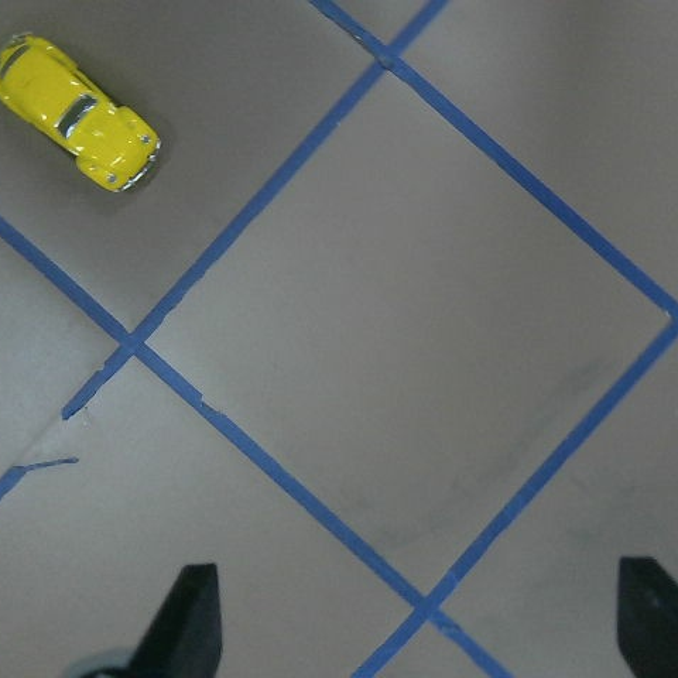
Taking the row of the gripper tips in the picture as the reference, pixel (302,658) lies below it.
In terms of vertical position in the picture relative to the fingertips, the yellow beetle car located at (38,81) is further up.
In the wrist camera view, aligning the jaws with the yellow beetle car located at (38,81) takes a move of 200 mm to the left and 181 mm up.
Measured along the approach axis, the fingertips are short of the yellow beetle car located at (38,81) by 236 mm.
